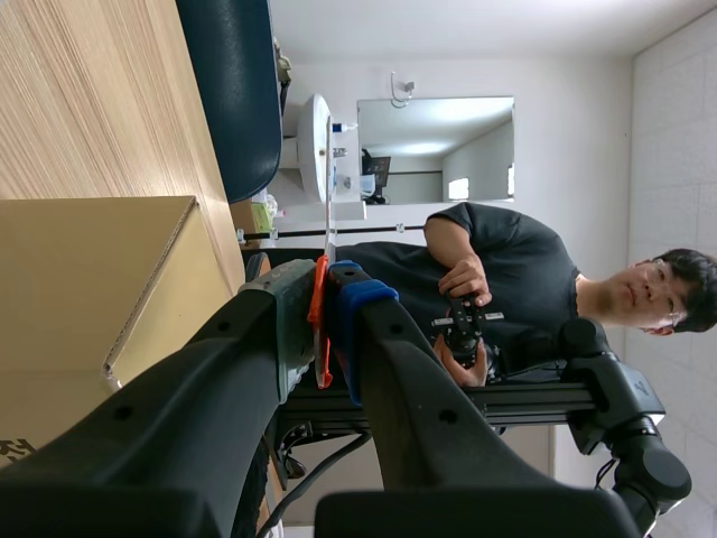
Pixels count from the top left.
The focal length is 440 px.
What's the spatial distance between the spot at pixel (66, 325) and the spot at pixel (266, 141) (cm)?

My estimate is 49.2 cm.

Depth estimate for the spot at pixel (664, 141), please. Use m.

2.252 m, roughly.

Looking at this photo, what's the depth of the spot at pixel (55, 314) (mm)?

The camera is 146 mm from the spot at pixel (55, 314).

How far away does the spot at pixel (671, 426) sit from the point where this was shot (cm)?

It's 223.2 cm away.

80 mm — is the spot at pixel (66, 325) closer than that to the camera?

No

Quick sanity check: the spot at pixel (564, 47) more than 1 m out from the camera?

Yes

